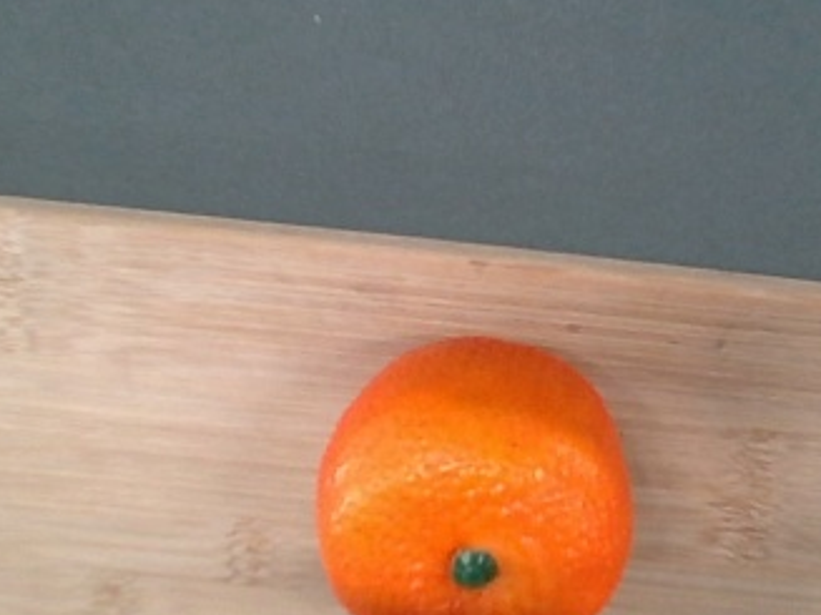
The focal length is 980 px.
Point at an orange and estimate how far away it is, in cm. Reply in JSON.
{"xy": [475, 498], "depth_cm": 18.6}
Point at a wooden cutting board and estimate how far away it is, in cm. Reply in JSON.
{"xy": [23, 430], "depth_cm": 24.0}
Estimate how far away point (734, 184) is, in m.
0.24
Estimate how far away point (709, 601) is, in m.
0.25
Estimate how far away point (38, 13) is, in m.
0.23
